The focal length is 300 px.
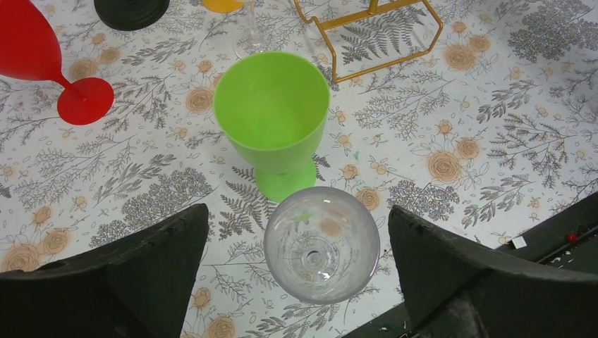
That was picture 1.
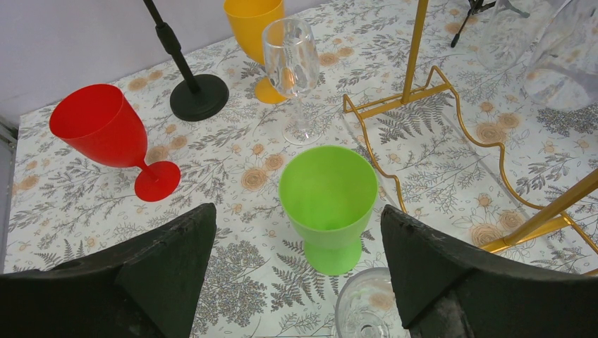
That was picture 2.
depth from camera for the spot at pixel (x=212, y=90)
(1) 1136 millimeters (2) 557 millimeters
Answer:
2
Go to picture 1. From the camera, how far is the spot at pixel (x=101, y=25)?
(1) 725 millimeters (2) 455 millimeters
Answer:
2
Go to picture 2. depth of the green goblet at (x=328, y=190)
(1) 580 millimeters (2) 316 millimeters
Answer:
2
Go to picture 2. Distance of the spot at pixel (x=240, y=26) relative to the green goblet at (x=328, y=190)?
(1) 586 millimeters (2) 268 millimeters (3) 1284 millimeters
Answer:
2
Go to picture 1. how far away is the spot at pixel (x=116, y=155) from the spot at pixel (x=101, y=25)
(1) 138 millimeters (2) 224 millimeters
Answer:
2
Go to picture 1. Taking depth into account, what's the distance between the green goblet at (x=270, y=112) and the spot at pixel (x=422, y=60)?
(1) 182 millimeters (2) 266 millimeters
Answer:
2
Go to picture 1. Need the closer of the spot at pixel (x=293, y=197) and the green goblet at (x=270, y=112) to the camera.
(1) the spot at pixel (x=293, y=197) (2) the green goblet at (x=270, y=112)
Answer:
1
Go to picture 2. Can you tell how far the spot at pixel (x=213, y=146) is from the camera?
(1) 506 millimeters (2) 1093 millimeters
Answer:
1
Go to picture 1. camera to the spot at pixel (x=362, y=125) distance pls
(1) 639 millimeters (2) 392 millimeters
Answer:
2
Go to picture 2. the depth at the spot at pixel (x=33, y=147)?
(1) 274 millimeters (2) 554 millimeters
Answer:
2
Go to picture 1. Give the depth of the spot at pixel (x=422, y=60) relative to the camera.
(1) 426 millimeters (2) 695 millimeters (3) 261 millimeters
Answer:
1
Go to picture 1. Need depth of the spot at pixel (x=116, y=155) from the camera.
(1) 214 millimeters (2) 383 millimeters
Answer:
2
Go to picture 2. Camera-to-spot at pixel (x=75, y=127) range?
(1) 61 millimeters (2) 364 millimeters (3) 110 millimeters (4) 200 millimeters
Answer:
2
